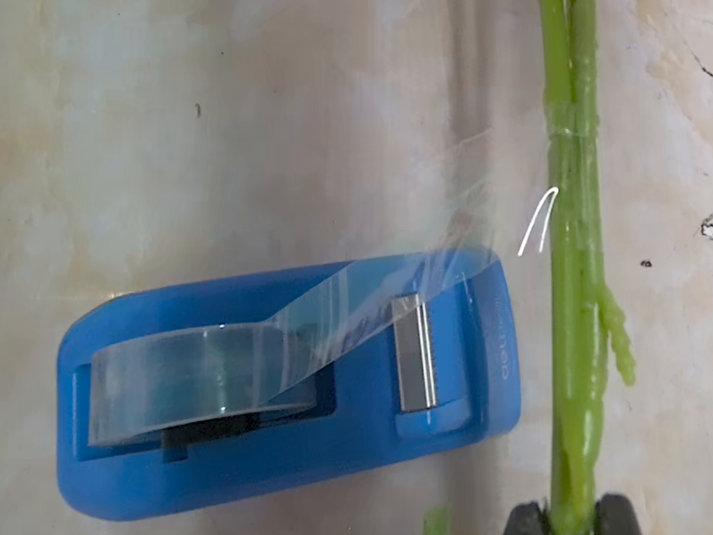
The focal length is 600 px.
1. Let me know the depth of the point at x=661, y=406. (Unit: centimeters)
16 cm
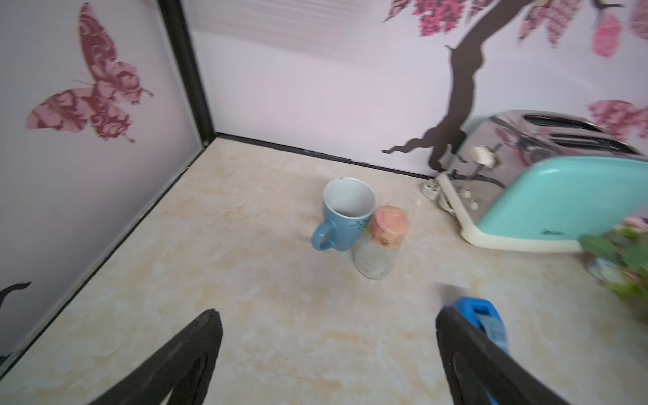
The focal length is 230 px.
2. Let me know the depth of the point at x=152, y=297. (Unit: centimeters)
32 cm
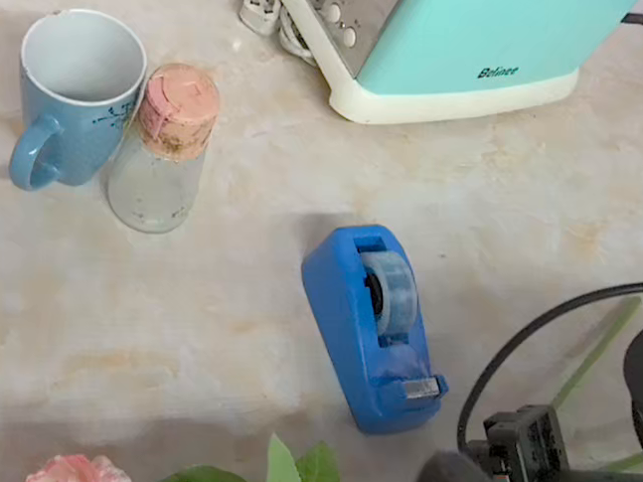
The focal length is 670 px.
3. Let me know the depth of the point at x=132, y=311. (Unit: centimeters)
44 cm
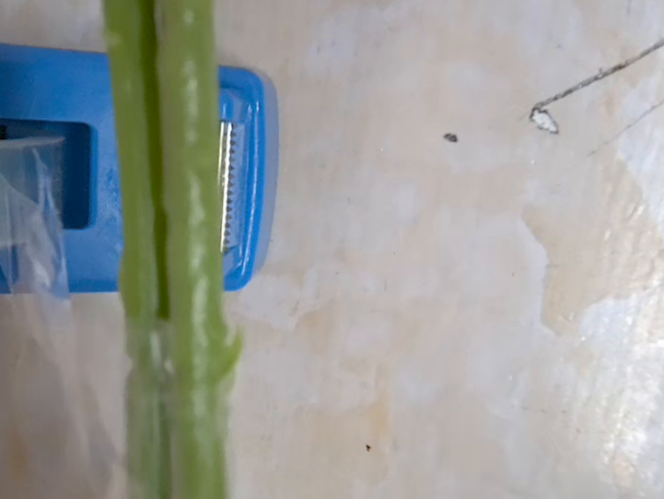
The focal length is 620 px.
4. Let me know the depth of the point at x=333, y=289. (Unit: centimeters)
17 cm
